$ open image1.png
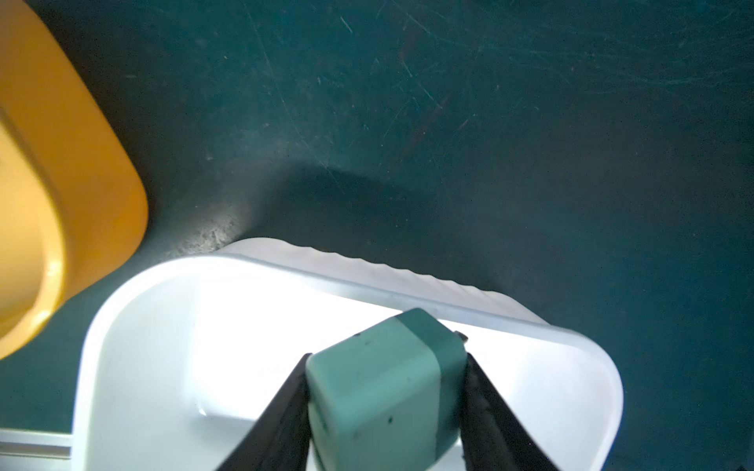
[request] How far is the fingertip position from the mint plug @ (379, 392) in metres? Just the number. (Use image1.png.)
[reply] 0.027
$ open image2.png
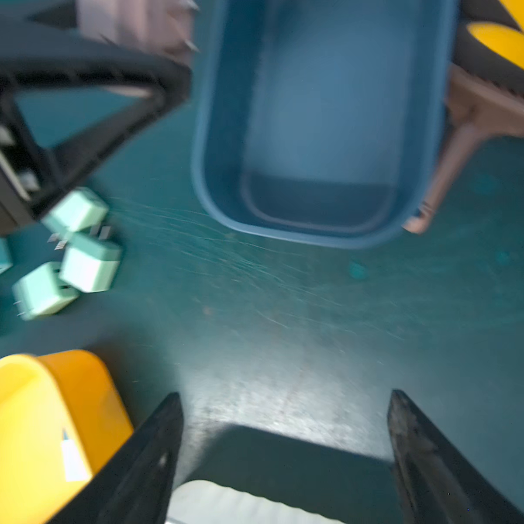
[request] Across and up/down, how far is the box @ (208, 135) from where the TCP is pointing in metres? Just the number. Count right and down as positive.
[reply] -0.055, -0.060
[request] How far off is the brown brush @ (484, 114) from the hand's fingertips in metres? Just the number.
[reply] 0.256
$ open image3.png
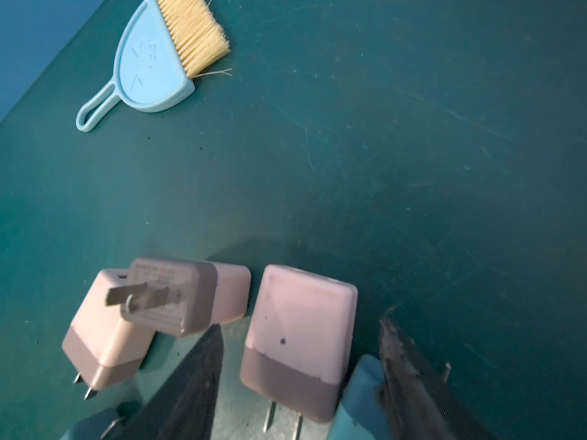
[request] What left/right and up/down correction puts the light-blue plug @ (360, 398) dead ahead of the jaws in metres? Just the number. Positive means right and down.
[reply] 0.022, 0.009
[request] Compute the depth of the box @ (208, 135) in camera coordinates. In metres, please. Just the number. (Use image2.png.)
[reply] 0.225
